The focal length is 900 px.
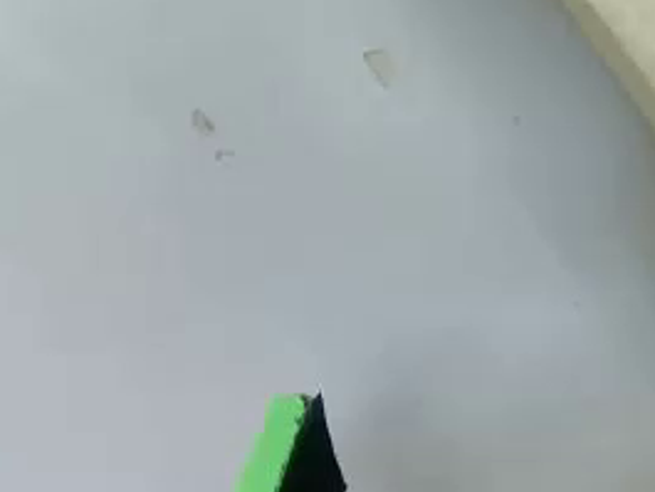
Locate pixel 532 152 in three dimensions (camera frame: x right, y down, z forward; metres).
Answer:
(0.055, -0.025, 0.235)

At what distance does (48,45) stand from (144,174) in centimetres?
6.3

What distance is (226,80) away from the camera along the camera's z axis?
10.65 inches

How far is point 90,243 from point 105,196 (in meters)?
0.016

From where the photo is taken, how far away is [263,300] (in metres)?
0.265

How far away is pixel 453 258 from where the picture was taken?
0.244 meters

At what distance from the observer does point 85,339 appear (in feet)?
0.953

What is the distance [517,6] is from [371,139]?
5.6cm

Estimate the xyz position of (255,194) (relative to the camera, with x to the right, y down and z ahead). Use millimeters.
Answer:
(-21, -15, 266)

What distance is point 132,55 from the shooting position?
0.932 ft

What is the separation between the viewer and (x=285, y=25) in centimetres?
26.3

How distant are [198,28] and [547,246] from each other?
127mm

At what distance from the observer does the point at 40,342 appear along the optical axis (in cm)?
29.8

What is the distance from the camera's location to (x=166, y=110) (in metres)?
0.279

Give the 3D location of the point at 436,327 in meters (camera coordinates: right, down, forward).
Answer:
(0.029, 0.023, 0.246)

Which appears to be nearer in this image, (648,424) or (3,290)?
(648,424)

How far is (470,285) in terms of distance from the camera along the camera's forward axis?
0.242 meters

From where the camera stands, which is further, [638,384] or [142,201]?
[142,201]

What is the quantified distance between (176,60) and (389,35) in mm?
71

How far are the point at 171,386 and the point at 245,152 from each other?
0.077 metres

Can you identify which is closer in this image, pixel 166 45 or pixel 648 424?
pixel 648 424
